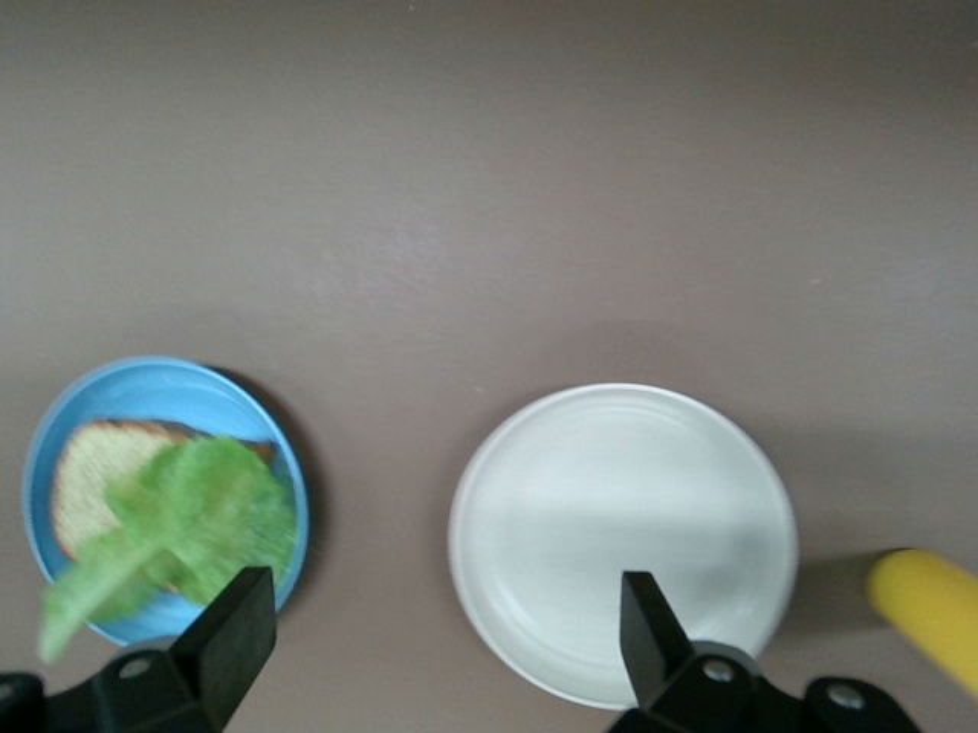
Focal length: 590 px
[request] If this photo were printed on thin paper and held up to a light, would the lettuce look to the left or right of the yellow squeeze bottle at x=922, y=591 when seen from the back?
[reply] Right
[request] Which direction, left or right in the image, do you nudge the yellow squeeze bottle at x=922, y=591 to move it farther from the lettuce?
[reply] Right
